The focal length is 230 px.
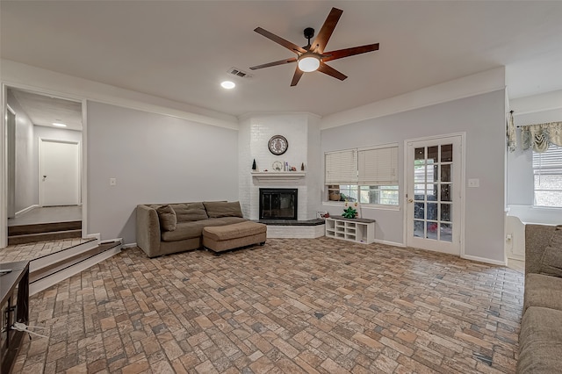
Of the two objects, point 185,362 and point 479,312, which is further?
point 479,312

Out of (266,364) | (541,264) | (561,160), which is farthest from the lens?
(561,160)

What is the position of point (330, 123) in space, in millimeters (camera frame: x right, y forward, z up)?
(1201, 5637, 1542)

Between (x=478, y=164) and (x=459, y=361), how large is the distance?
127 inches

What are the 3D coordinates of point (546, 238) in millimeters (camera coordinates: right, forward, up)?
(2334, 2045, -451)

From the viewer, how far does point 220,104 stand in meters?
4.99

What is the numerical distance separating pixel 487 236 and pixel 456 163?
122 cm

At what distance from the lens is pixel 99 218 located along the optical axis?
3996mm

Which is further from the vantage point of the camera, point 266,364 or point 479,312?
point 479,312

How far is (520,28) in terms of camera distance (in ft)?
8.34

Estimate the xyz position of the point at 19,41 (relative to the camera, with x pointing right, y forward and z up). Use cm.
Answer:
(-318, 284, 177)

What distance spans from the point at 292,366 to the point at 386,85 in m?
4.20

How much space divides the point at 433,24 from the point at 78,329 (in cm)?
440

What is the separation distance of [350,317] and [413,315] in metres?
0.58

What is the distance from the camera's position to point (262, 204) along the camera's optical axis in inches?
218

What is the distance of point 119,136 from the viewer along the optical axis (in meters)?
4.23

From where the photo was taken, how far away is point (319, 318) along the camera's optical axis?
6.82ft

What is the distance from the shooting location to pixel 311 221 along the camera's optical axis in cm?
534

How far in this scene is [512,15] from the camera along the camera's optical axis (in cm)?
234

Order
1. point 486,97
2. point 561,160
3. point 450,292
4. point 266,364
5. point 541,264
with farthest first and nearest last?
point 561,160
point 486,97
point 450,292
point 541,264
point 266,364

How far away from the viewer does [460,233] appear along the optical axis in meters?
3.84

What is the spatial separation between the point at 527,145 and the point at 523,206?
1.19 meters

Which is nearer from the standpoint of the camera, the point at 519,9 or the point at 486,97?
the point at 519,9
